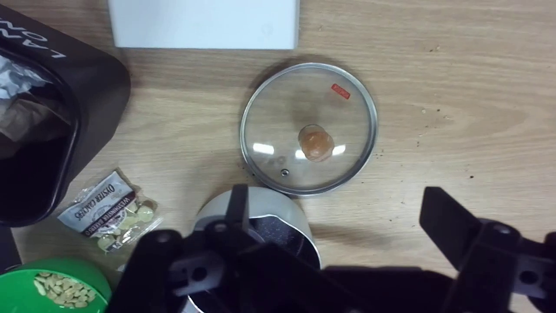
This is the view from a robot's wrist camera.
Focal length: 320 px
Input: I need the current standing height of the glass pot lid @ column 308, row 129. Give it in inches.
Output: 2.8 inches
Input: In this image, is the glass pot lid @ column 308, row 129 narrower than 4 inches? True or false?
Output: False
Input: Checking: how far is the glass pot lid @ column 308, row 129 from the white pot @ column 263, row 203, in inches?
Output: 3.9 inches
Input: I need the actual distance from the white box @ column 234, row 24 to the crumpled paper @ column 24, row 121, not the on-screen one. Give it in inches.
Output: 7.6 inches
